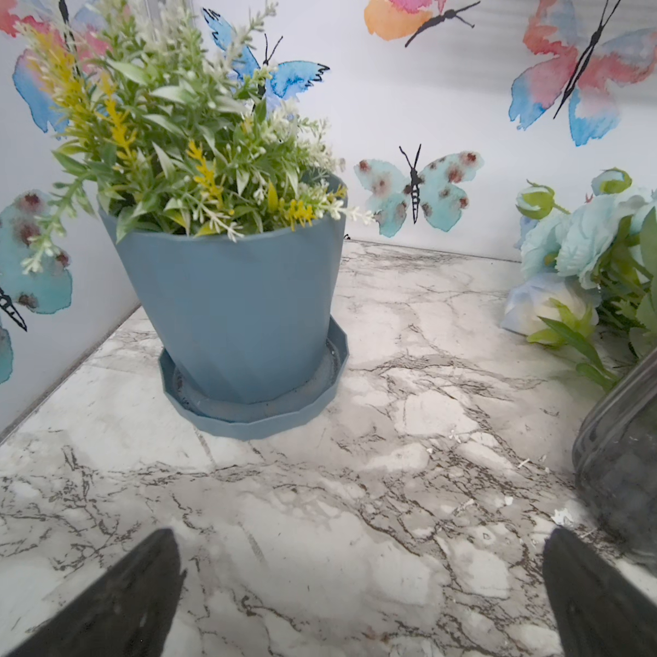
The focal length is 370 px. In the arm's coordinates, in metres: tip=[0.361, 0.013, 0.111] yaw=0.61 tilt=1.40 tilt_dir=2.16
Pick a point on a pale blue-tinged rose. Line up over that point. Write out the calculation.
Pale blue-tinged rose: pixel (596, 217)
Going straight down, the gripper lands: below the image
Offset right in the image: about 0.168 m
Offset up in the image: about 0.204 m
Image right, in the arm's axes = (cos(yaw), sin(yaw)) = (cos(0.61), sin(0.61)) = (0.820, 0.573)
Image up, in the arm's axes = (-sin(yaw), cos(yaw)) = (-0.573, 0.820)
Move = offset right * image right + offset up * image up = 0.168 * (0.820, 0.573) + 0.204 * (-0.573, 0.820) = (0.021, 0.264) m
Goal = tip + move = (0.361, 0.013) + (0.021, 0.264) = (0.382, 0.277) m
Length of the move = sqrt(0.021^2 + 0.264^2) = 0.265 m
Already lined up (within 0.02 m)? 0.265 >= 0.02, so no
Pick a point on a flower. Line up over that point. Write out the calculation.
Flower: pixel (534, 299)
Going straight down, the gripper lands: below the image
Offset right in the image: about 0.154 m
Offset up in the image: about 0.215 m
Image right, in the arm's axes = (cos(yaw), sin(yaw)) = (cos(0.61), sin(0.61)) = (0.820, 0.573)
Image up, in the arm's axes = (-sin(yaw), cos(yaw)) = (-0.573, 0.820)
Move = offset right * image right + offset up * image up = 0.154 * (0.820, 0.573) + 0.215 * (-0.573, 0.820) = (0.003, 0.265) m
Goal = tip + move = (0.361, 0.013) + (0.003, 0.265) = (0.364, 0.278) m
Length of the move = sqrt(0.003^2 + 0.265^2) = 0.265 m
Already lined up (within 0.02 m)? 0.265 >= 0.02, so no
